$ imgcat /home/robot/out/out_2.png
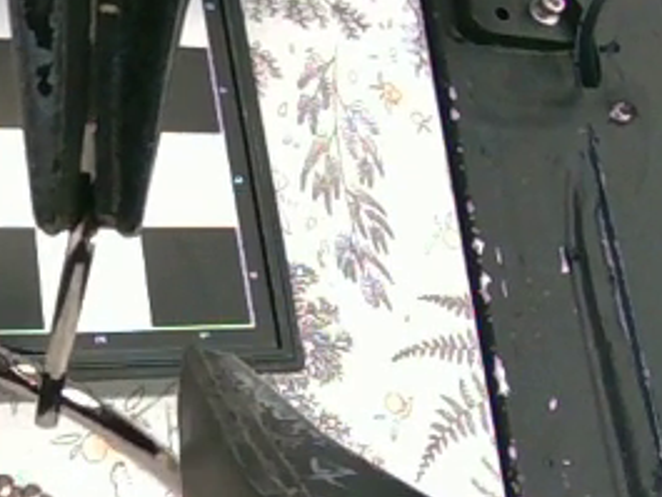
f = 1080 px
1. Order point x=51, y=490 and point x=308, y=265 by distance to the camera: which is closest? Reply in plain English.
The closer one is point x=51, y=490.
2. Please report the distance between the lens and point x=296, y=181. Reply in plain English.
41.5cm, roughly.
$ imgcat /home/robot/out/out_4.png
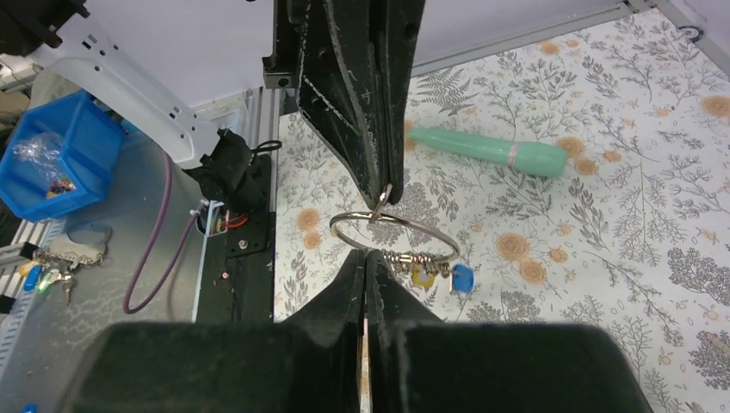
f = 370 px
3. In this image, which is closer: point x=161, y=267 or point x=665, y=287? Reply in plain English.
Should be point x=665, y=287.
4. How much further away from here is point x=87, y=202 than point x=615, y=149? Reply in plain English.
My estimate is 20.3cm.
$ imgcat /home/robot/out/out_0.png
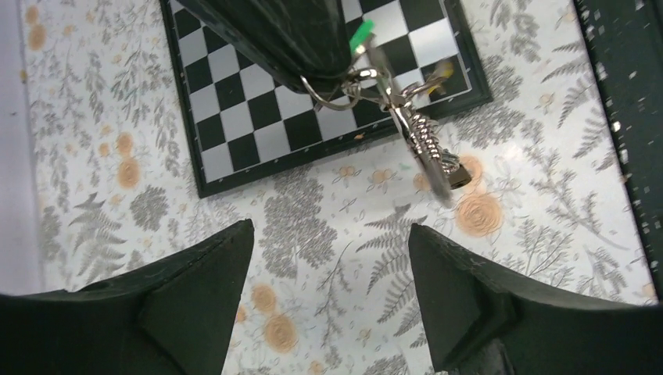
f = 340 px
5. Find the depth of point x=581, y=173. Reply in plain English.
28.1cm from the camera.
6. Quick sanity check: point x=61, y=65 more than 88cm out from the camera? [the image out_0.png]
No
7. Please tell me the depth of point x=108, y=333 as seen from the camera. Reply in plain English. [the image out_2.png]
Somewhere near 33.8cm.
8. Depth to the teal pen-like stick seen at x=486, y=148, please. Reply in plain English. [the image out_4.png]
The teal pen-like stick seen at x=486, y=148 sits about 53.5cm away.
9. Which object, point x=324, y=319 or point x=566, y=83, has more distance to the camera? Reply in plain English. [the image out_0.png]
The farther one is point x=324, y=319.
